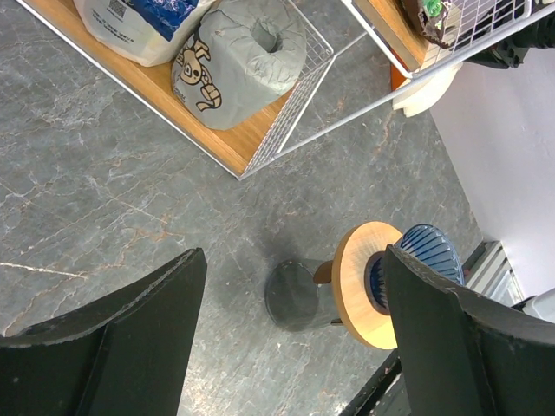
Please estimate how far the spot at pixel x=372, y=297 lies from the spot at pixel x=415, y=29. I need it in mm. Use a full sentence.
The spot at pixel x=372, y=297 and the spot at pixel x=415, y=29 are 221mm apart.
What's the 3D distance the spot at pixel x=263, y=274 to the spot at pixel x=495, y=210 (mm)? Use a full sentence.
The segment joining the spot at pixel x=263, y=274 and the spot at pixel x=495, y=210 has a length of 620mm.
Compare the depth of the spot at pixel x=417, y=101 and the spot at pixel x=263, y=274; which is closer to the camera? Use a full sentence.
Looking at the spot at pixel x=417, y=101 and the spot at pixel x=263, y=274, the camera sits closer to the spot at pixel x=263, y=274.
Order the spot at pixel x=415, y=29 and the spot at pixel x=110, y=87 by distance to the camera: which is closest? Use a full sentence.
The spot at pixel x=415, y=29 and the spot at pixel x=110, y=87 differ in depth, and the closer of them is the spot at pixel x=415, y=29.
what is distance of the spot at pixel x=495, y=210 to the camera
I need it in mm. Use a full sentence.
The range from the camera to the spot at pixel x=495, y=210 is 803mm.
